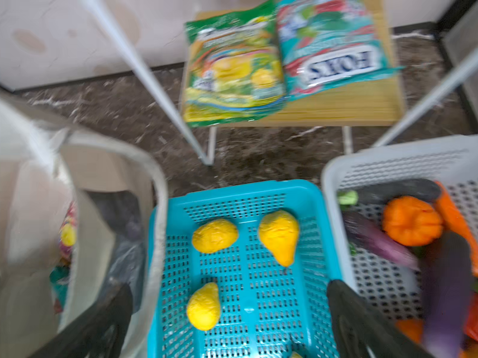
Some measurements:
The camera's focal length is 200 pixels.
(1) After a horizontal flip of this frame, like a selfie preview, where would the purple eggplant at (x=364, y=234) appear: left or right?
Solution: Left.
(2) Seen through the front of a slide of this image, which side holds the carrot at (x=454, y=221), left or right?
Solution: Right.
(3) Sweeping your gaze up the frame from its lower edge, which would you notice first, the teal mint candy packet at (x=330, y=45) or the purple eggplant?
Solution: The purple eggplant.
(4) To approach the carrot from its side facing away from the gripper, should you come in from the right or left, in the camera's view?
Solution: Right.
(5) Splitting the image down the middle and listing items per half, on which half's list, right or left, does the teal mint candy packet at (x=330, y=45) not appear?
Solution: Left.
